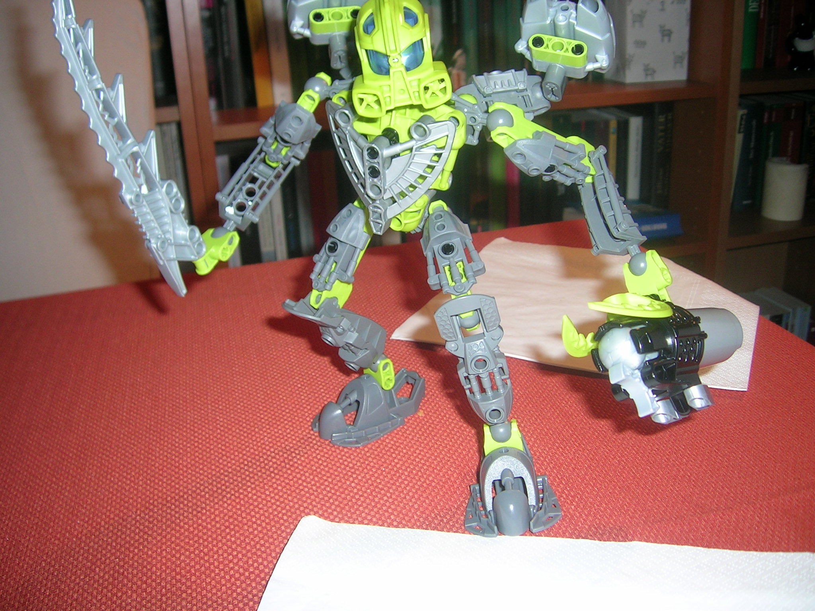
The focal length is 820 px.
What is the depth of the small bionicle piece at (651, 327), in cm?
27.8
